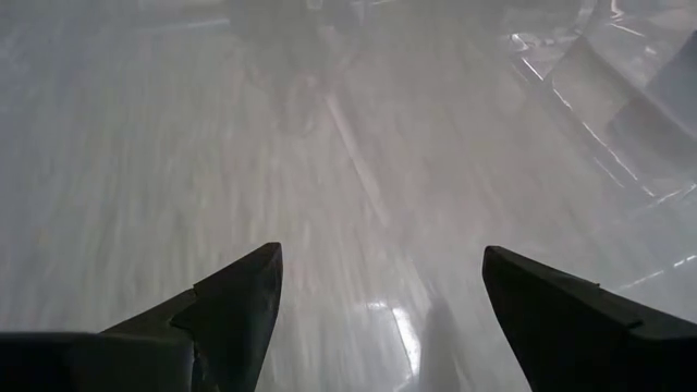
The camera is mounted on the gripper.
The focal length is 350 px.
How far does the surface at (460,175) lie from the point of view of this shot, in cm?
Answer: 17.2 centimetres
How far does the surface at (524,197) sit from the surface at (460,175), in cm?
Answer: 3.1 centimetres
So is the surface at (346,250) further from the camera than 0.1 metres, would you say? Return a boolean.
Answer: True
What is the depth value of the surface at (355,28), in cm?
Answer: 24.2 centimetres
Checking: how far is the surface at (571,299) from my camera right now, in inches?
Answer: 2.8 inches
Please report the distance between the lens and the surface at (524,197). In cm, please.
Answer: 16.6 centimetres
